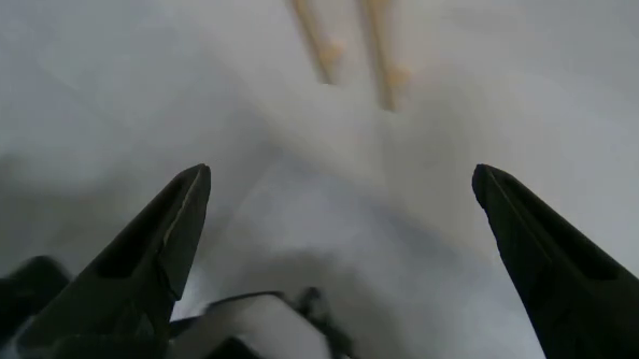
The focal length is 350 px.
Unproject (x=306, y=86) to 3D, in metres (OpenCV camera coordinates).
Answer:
(-0.020, -0.137, 0.523)

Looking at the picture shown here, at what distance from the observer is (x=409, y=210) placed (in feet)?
2.317

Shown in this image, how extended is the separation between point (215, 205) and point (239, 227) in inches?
3.94

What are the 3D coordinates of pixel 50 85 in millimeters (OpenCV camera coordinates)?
(-414, -145, 540)

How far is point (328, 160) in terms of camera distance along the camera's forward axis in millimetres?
790

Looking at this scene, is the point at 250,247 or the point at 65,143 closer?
the point at 65,143

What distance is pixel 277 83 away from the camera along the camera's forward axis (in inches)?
23.13

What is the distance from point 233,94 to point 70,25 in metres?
0.337

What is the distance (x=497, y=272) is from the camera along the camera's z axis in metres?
0.760

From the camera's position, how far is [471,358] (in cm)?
70.9

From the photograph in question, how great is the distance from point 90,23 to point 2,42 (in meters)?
0.115

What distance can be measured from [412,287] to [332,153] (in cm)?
35.8

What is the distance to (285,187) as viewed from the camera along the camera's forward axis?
3.310 ft

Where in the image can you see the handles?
(377, 43)

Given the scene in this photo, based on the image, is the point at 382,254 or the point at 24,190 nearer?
the point at 24,190

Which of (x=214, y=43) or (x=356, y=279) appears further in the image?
(x=356, y=279)

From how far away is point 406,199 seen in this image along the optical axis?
66.7cm

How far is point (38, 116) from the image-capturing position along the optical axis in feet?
1.798
